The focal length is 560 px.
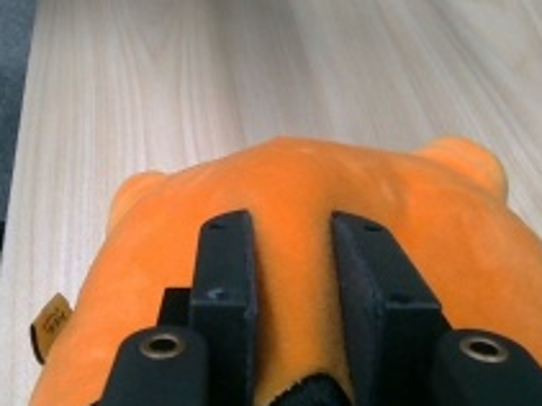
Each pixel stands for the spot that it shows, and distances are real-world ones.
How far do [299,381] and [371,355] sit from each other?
12mm

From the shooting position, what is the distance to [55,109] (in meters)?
0.270

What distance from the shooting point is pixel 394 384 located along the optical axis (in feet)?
0.243

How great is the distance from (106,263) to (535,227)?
0.561 ft

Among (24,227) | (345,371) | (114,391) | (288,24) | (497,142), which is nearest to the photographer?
(114,391)

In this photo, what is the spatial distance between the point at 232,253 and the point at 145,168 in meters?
0.169

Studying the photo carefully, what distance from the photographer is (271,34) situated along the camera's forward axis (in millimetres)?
298

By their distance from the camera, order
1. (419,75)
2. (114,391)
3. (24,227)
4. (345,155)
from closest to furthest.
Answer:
(114,391)
(345,155)
(24,227)
(419,75)

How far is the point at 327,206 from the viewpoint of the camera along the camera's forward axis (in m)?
0.111

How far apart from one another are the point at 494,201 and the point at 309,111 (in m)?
0.143

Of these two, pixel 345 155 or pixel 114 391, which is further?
pixel 345 155

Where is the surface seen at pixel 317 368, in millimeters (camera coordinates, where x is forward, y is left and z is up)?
(81, -7, -24)

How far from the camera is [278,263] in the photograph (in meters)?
0.093

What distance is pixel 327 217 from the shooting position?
107mm

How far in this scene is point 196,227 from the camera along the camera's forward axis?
0.114 metres

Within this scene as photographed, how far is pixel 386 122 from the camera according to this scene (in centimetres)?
25.7

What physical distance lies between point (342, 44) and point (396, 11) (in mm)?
40

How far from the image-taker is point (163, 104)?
10.56 inches

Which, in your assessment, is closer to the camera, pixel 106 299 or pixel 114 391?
pixel 114 391

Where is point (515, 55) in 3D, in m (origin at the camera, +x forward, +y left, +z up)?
(0.282, -0.119, 0.072)

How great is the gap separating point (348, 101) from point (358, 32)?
53 mm

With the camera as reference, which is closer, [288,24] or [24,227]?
[24,227]

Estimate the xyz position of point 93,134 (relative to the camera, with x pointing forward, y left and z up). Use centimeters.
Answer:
(25.8, 8.3, 3.2)
